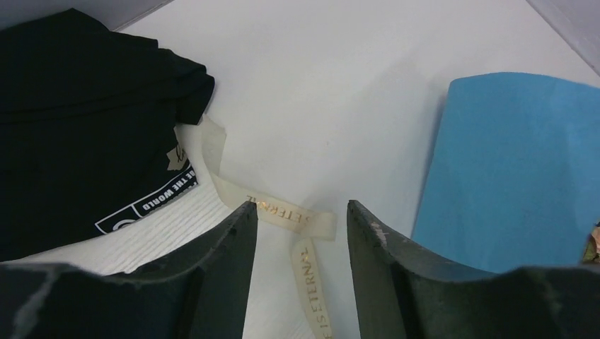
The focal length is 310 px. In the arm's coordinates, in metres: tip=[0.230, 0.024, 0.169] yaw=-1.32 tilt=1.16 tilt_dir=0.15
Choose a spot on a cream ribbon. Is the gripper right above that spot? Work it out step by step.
Cream ribbon: pixel (313, 224)
Where the gripper would land: (264, 231)
Error right in the picture ~ 0.050 m
Error up in the picture ~ 0.008 m
Picture right, in the arm's axes = (cos(yaw), sin(yaw)) = (cos(-1.32), sin(-1.32)) = (0.248, -0.969)
Picture up, in the arm's axes = (-sin(yaw), cos(yaw)) = (0.969, 0.248)
Move = error right * picture right + error up * picture up = 0.050 * (0.248, -0.969) + 0.008 * (0.969, 0.248) = (0.020, -0.046) m
Target = tip + move = (0.230, 0.024) + (0.020, -0.046) = (0.250, -0.022) m
Length of the move = sqrt(0.020**2 + (-0.046)**2) = 0.050 m
Lined up (within 0.02 m)? 0.050 >= 0.02, so no
